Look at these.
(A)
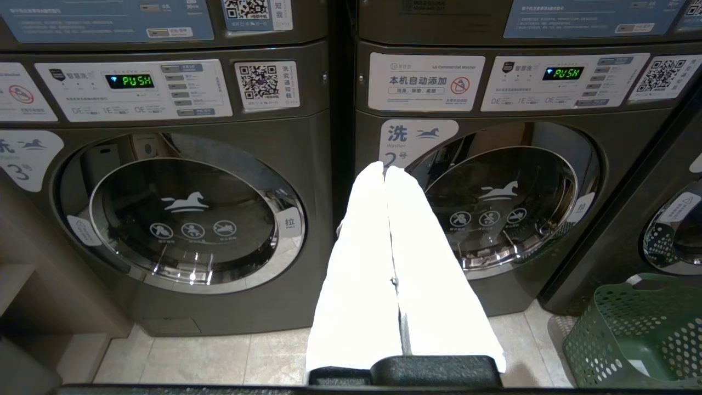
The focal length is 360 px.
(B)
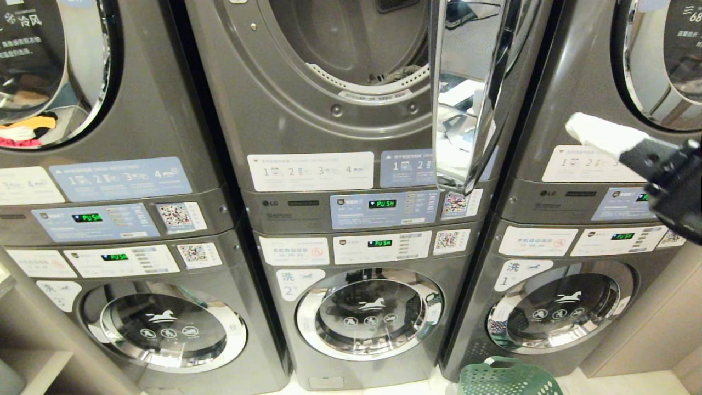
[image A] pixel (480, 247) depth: 100.2 centimetres
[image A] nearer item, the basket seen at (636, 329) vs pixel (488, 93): pixel (488, 93)
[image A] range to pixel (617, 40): 59.1 centimetres
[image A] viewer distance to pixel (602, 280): 116.4 centimetres
